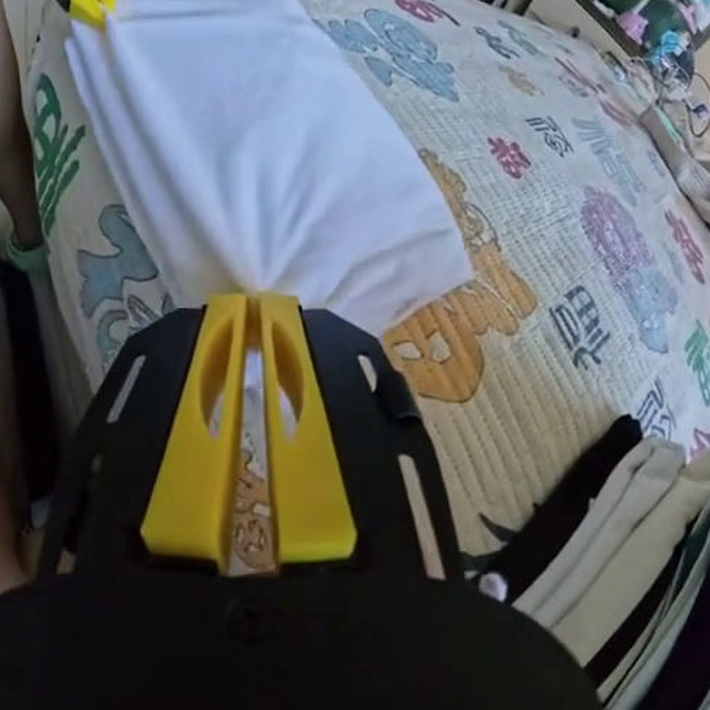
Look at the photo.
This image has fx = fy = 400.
Guess how far the spot at (195, 528) is from the lens.
A. 4 centimeters
B. 6 centimeters
B. 6 centimeters
Does the spot at (466, 33) appear deeper in the image than the spot at (605, 363)?
A. No
B. Yes
B. Yes
In this picture, how far from the camera is the spot at (480, 227)?
A. 13 centimeters
B. 30 centimeters
C. 20 centimeters
B. 30 centimeters
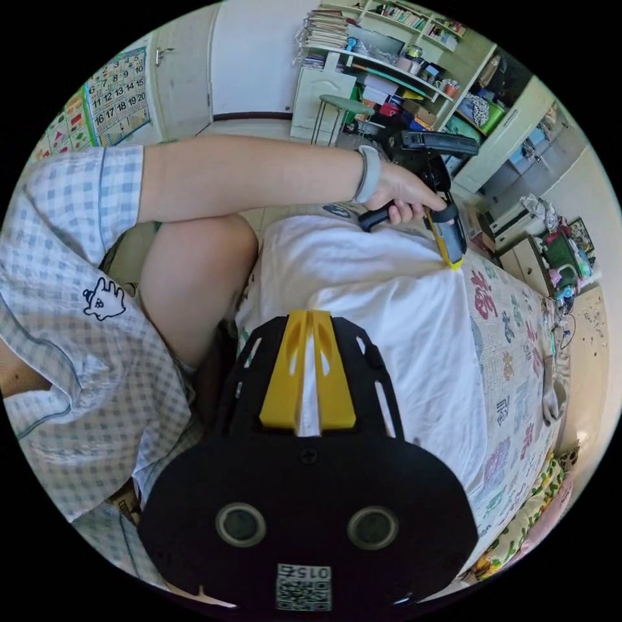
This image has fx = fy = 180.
Guess how far the spot at (385, 262) is from the lens.
A. 23 centimeters
B. 48 centimeters
C. 103 centimeters
A. 23 centimeters
Does the spot at (368, 200) appear deeper in the image than the spot at (321, 323)?
A. Yes
B. No
A. Yes
In this picture, how far from the camera is the spot at (424, 377)?
A. 35 centimeters
B. 20 centimeters
B. 20 centimeters
